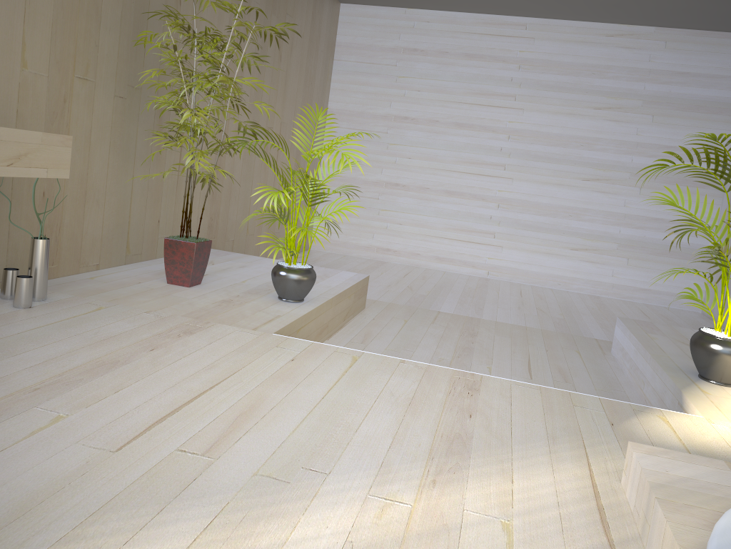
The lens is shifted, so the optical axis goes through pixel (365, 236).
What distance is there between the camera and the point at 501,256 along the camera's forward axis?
7428 millimetres

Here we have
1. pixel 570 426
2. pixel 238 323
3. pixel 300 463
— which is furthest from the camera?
pixel 238 323

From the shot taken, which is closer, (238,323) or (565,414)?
(565,414)

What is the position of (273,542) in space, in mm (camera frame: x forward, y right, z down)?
(1316, -191, 637)

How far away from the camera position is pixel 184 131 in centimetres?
403

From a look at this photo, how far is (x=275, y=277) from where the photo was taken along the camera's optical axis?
3537 millimetres

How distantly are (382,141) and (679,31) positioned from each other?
3.45m

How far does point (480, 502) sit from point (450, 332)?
295cm

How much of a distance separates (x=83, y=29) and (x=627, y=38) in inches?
228

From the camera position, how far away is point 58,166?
8.38 feet

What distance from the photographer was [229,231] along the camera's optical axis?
5515 mm

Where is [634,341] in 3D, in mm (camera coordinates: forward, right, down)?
(3868, 1650, 641)

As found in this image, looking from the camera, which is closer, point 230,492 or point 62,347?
point 230,492

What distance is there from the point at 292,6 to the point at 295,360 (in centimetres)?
454

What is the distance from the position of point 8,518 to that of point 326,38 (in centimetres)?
668

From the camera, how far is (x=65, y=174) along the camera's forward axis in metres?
2.60

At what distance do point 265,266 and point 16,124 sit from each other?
2038 mm

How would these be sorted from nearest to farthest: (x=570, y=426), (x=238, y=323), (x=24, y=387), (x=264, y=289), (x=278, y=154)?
(x=24, y=387)
(x=570, y=426)
(x=238, y=323)
(x=264, y=289)
(x=278, y=154)

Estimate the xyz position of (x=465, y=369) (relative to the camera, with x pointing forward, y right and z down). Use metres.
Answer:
(3.66, 0.58, 0.77)

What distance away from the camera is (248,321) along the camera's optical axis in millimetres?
3058

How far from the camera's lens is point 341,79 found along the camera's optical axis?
770cm

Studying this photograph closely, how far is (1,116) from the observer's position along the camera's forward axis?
9.53ft

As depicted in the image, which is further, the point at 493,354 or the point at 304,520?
the point at 493,354
